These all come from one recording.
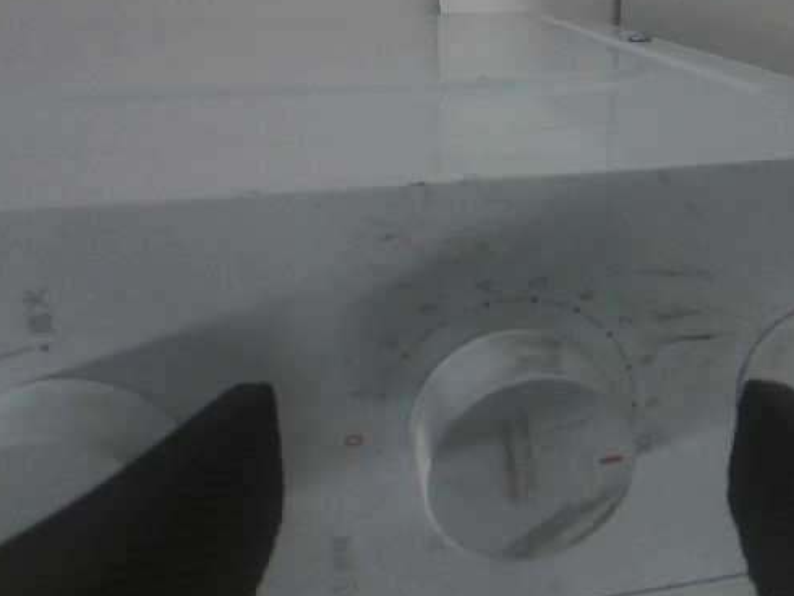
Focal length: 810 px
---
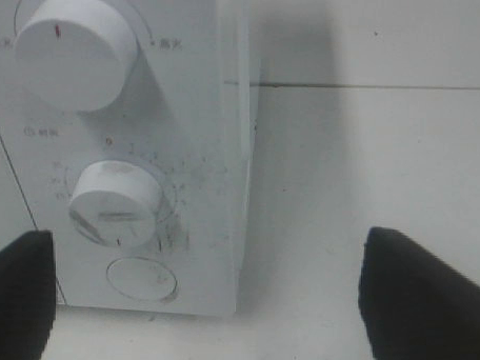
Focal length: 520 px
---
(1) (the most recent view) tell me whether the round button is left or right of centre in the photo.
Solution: Left.
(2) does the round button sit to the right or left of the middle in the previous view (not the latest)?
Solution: Right.
